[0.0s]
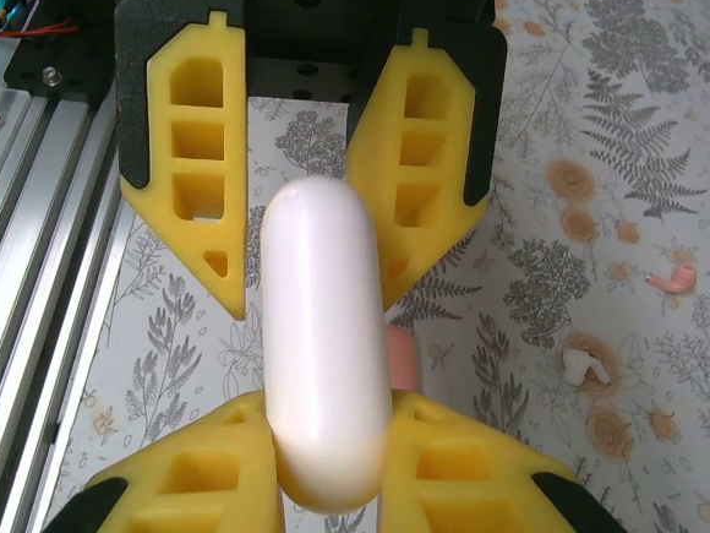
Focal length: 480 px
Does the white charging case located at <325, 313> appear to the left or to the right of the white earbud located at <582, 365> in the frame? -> Left
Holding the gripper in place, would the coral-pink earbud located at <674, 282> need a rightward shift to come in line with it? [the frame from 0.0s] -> No
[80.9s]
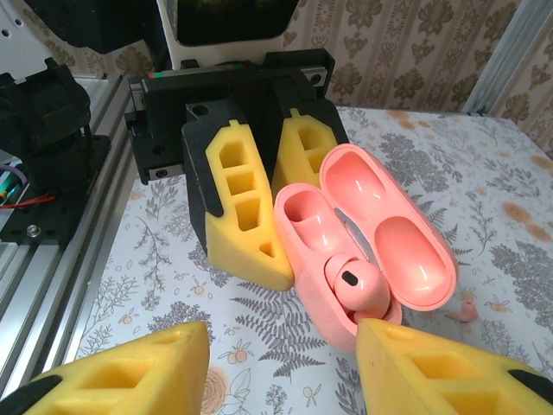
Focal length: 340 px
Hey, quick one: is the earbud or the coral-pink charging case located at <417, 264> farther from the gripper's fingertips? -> The coral-pink charging case
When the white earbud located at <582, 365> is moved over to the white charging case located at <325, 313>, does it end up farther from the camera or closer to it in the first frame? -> Closer
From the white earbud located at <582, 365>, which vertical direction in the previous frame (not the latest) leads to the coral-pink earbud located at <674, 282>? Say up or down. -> Up
